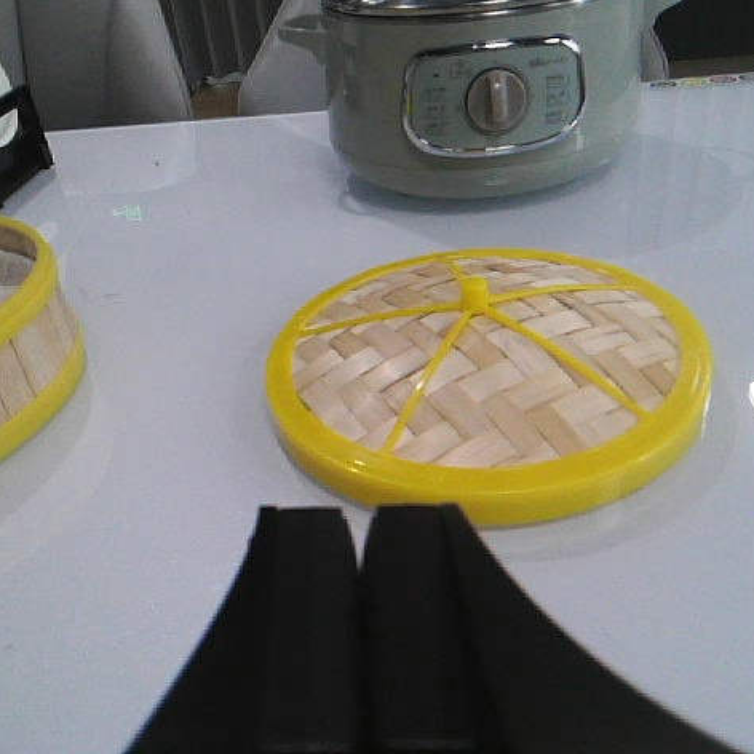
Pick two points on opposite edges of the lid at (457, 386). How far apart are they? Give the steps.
Actual size ≈ 20.7 cm
Opposite edges: (267, 386), (708, 386)
Size in pixels = 708 - 267 = 441 px
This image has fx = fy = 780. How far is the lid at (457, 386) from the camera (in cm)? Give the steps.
Distance from the camera = focal length · actual size / size in pixels = 780 · 20.7 / 441 = 36.6 cm
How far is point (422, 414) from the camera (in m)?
0.35
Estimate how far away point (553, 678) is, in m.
0.07
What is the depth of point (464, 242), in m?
0.55
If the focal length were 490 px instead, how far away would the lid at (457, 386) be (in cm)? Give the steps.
Distance from the camera = focal length · actual size / size in pixels = 490 · 20.7 / 441 = 23.0 cm
